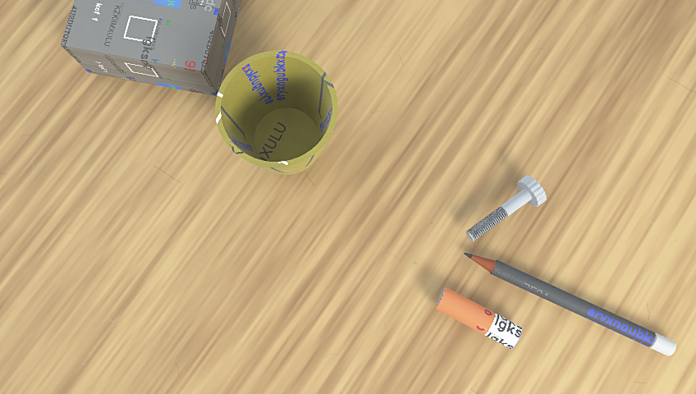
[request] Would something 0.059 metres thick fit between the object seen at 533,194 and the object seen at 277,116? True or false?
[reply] true
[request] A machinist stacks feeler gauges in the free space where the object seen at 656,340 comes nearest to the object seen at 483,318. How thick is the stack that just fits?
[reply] around 0.020 metres
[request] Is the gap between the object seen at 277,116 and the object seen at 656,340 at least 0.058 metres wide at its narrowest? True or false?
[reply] true
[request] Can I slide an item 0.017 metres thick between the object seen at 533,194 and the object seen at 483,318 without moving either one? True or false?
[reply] true
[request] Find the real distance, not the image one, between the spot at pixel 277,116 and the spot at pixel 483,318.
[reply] around 0.176 metres
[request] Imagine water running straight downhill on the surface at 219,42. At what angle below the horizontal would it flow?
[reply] around 90°
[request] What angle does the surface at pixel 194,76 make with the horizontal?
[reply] around 90°
